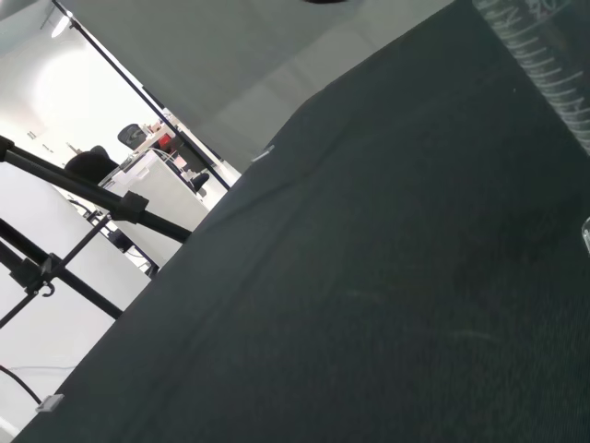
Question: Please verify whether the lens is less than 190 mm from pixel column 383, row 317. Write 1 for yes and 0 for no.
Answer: 0

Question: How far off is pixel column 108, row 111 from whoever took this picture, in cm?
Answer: 695.8 cm.

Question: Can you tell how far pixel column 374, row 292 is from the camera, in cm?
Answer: 28.5 cm.

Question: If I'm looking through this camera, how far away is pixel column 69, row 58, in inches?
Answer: 269.2 in.

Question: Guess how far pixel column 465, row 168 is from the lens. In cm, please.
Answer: 32.5 cm.

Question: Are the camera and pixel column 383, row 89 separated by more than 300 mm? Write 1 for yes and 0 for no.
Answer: 1

